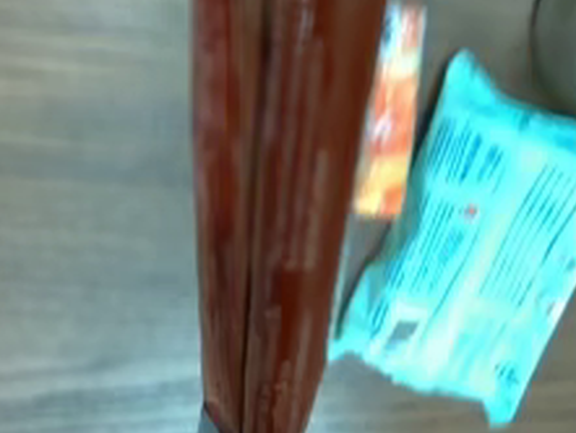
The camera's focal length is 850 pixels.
Query: Estimate how far from the lens pixel column 43, row 100 is. Use mm. Use a full sentence.
Result: The distance from the camera to pixel column 43, row 100 is 317 millimetres.
Query: depth of pixel column 538, row 246
Use mm. Use a full sentence.
Result: The camera's distance to pixel column 538, row 246 comes out to 308 millimetres.
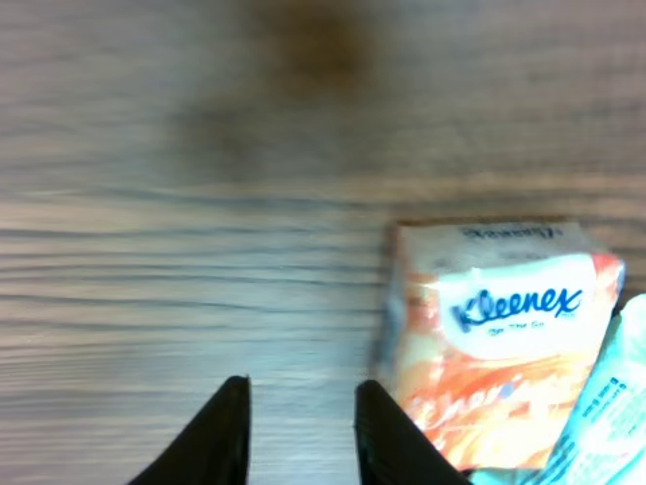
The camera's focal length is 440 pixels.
Query: Estimate how far from the lens pixel column 533, row 341 is. Use mm. Use a full sentence.
Result: The distance from the camera to pixel column 533, row 341 is 106 millimetres.
Query: depth of pixel column 265, row 384
Use mm. Use a full sentence.
Result: The camera's distance to pixel column 265, row 384 comes out to 144 millimetres.
